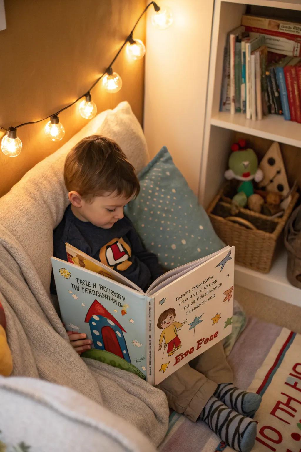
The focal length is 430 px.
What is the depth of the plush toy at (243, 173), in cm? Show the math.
Edge pixels: (243, 140), (240, 207)
Physical size ~ 27.7 cm
Apparent size = sqrt((243 - 240)**2 + (207 - 140)**2) = 67 px
Depth = focal length * physical size / apparent size = 430 * 27.7 / 67 = 177.8 cm
